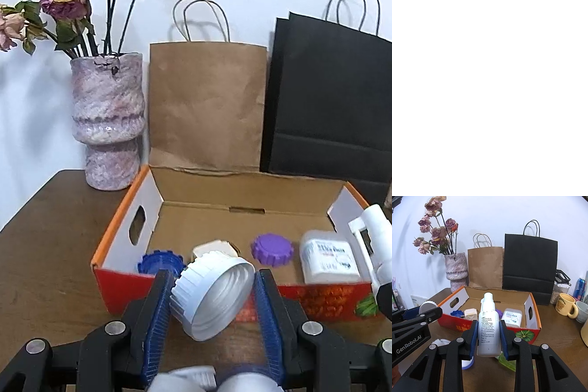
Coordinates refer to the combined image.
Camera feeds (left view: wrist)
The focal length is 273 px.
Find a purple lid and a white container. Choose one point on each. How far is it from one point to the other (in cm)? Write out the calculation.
Purple lid: pixel (271, 248), depth ≈ 33.6 cm
White container: pixel (328, 257), depth ≈ 28.9 cm
Difference in the image plane ≈ 5.9 cm
Depth difference = 33.6 - 28.9 = 4.7 cm
Straight-line distance = √(difference in the image plane² + depth difference²) = √(5.9² + 4.7²) = 7.5 cm
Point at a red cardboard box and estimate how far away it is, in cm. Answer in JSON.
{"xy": [125, 292], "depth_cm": 22.7}
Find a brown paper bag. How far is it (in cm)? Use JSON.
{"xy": [208, 101], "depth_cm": 43.3}
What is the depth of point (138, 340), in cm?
7.3
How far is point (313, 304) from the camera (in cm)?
23.5
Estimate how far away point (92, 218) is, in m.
0.396
